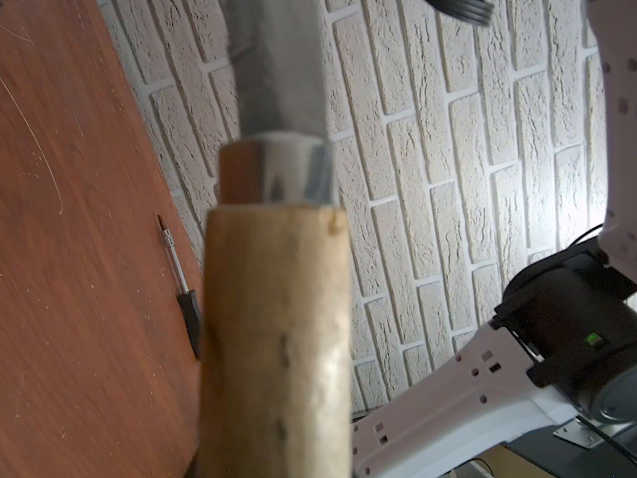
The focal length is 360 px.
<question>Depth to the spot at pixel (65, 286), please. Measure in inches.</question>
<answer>9.2 inches</answer>
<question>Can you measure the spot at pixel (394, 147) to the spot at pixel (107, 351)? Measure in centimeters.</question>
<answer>45.3 centimeters</answer>
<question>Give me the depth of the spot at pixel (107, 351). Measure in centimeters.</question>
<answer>26.6 centimeters</answer>
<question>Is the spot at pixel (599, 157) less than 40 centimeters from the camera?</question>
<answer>nope</answer>
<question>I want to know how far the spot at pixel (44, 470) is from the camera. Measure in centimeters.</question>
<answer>18.6 centimeters</answer>
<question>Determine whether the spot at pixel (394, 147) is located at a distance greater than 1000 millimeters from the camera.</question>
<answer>nope</answer>
